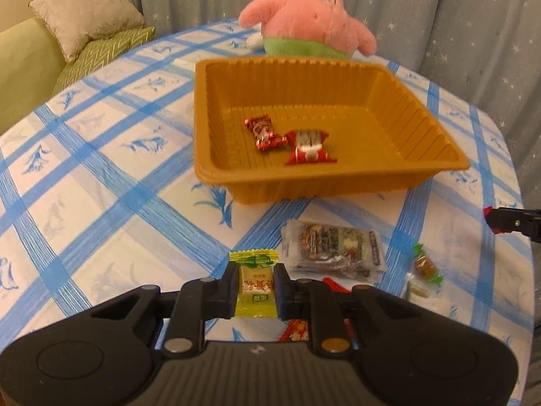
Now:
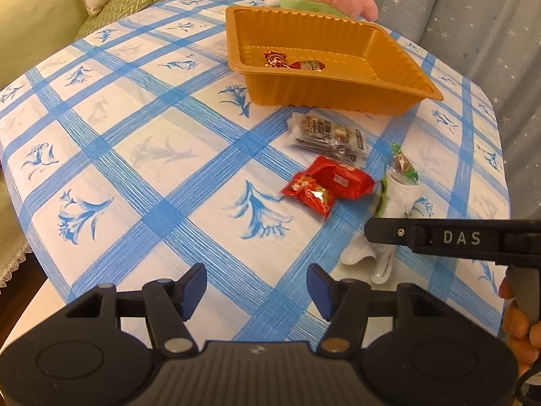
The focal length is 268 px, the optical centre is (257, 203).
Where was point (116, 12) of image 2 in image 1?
[93, 59]
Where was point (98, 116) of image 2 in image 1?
[55, 226]
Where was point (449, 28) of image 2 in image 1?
[449, 50]
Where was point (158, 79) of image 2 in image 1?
[120, 169]
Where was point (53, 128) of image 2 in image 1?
[10, 236]
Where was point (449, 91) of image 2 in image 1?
[461, 130]
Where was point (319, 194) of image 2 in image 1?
hidden
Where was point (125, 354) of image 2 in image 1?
on the gripper
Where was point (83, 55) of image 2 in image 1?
[43, 128]
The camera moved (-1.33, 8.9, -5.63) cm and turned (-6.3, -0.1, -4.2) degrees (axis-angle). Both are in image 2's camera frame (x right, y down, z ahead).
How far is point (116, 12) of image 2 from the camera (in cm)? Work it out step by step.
Match in image 1: (93, 59)
Lens distortion: too large to triangulate
Depth ≈ 72.9 cm
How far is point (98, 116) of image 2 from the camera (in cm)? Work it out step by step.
Match in image 1: (55, 226)
Lens distortion: too large to triangulate
Depth ≈ 26.9 cm
